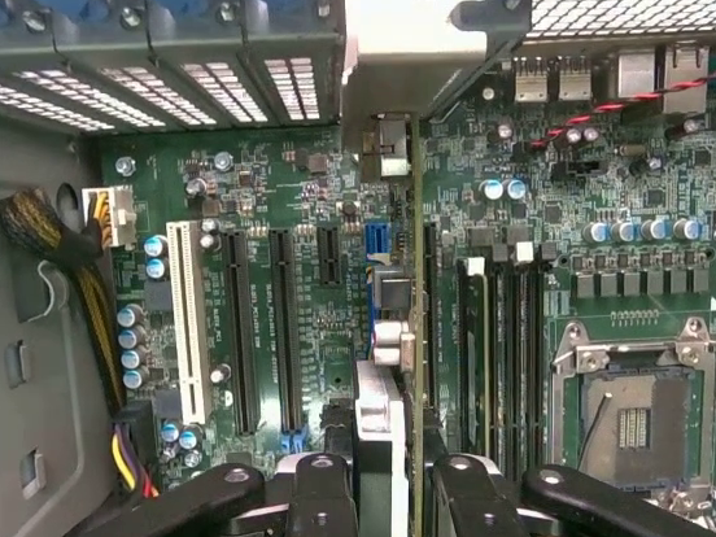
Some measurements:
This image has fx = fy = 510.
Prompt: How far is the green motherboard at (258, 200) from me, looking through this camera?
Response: Approximately 21.8 cm

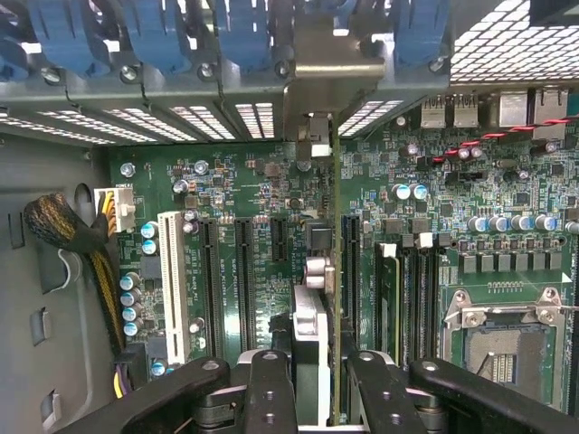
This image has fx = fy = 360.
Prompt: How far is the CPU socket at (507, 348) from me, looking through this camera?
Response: Approximately 21.6 cm

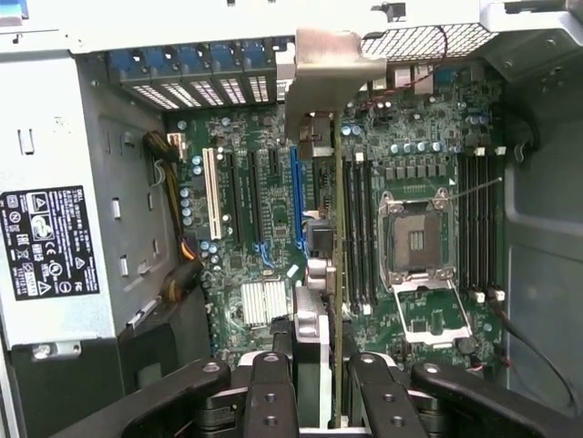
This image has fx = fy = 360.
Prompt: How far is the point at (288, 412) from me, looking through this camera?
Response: Approximately 7.7 cm

